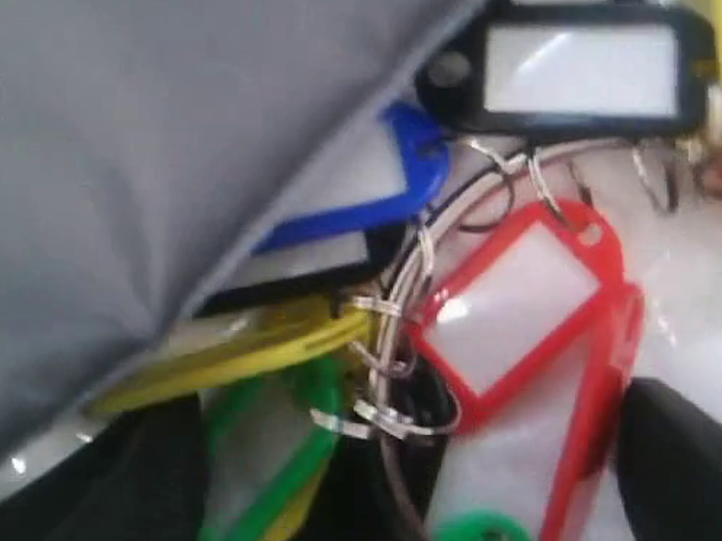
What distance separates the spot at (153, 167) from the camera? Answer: Estimated at 9.9 cm.
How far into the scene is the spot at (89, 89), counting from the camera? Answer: Its depth is about 10.0 cm.
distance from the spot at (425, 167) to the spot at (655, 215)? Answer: About 4.5 cm.
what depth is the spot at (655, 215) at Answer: 12.3 cm, roughly.
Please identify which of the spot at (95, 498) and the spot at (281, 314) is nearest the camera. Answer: I'd say the spot at (95, 498).
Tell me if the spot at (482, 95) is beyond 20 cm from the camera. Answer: No.
